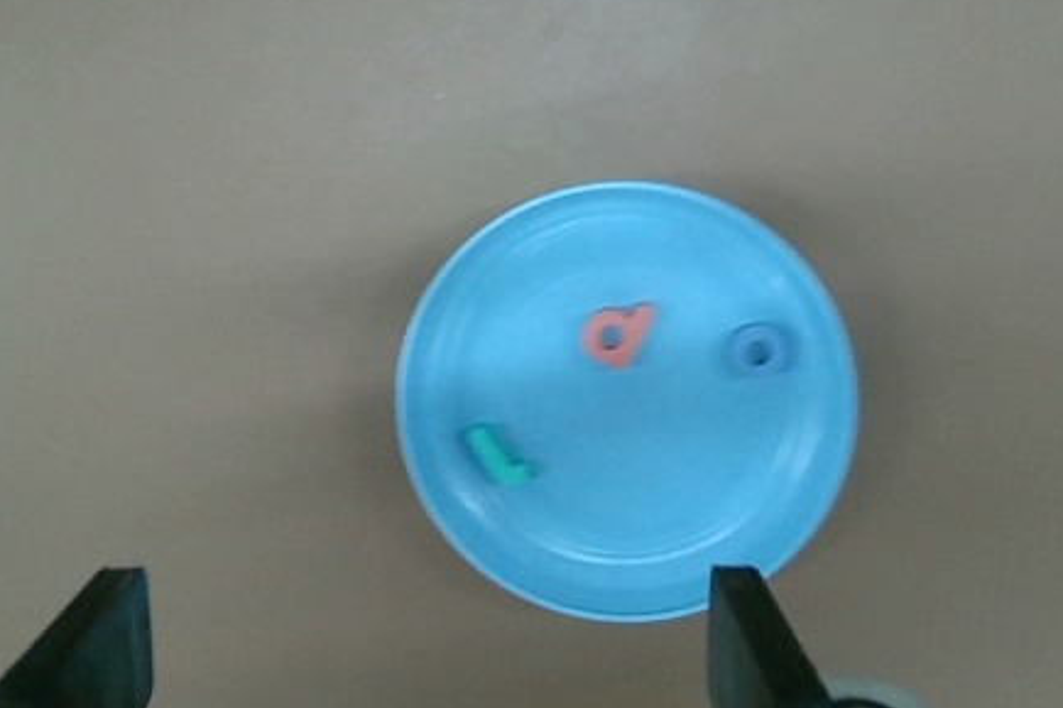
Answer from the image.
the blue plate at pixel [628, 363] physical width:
20.0 cm
